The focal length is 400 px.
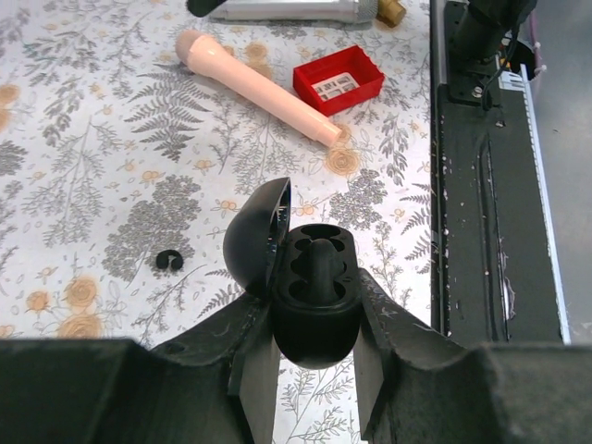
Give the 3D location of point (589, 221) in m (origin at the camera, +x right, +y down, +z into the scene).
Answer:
(0.349, -0.001, 0.446)

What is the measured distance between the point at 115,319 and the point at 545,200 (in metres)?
0.49

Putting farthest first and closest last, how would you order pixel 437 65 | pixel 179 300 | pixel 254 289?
1. pixel 437 65
2. pixel 179 300
3. pixel 254 289

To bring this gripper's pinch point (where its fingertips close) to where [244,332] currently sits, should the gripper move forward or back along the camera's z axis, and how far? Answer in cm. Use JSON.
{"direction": "back", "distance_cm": 6.4}

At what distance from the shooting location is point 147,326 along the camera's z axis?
38.7 cm

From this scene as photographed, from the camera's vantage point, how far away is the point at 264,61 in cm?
54.2

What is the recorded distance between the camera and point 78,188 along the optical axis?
450mm

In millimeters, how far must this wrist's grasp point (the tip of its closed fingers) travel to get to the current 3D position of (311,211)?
299

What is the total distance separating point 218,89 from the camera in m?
0.52

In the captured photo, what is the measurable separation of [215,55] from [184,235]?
225 millimetres

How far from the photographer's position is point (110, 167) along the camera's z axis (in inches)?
18.22

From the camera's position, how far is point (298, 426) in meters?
0.35

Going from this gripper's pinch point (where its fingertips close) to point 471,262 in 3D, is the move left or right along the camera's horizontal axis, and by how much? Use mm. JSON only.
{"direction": "right", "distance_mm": 184}

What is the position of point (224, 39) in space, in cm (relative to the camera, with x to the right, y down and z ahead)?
(-9.8, -25.2, 55.7)

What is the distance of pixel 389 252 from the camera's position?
1.399ft

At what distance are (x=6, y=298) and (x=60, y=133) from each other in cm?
19.5

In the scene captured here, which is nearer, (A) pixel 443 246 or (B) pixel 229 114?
(A) pixel 443 246

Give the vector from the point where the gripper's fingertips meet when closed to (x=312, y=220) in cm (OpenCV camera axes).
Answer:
(1.0, -2.2, 29.1)

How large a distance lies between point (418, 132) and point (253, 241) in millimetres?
443

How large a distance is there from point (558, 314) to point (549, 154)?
0.21m

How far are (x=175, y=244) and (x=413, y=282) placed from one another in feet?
0.83

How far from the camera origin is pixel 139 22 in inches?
22.24

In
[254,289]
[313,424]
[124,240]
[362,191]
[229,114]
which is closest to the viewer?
[254,289]

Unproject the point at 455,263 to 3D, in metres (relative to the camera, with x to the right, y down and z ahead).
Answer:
(0.174, 0.045, 0.422)

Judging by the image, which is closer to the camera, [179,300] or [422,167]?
[179,300]

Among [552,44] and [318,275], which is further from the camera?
[552,44]

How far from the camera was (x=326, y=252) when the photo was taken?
4.46 inches
